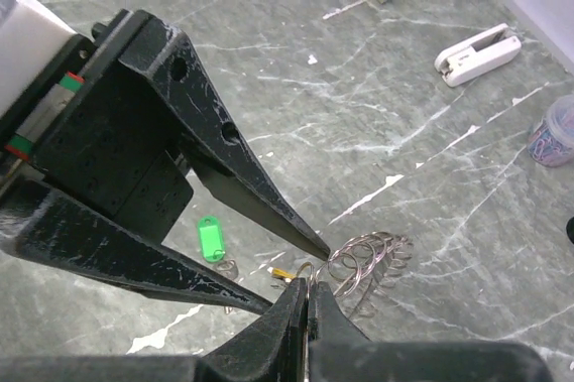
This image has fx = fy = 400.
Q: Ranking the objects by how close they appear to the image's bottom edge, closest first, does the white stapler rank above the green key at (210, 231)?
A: no
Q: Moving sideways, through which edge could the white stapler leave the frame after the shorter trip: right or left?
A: right
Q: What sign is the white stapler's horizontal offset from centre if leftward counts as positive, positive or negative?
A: negative
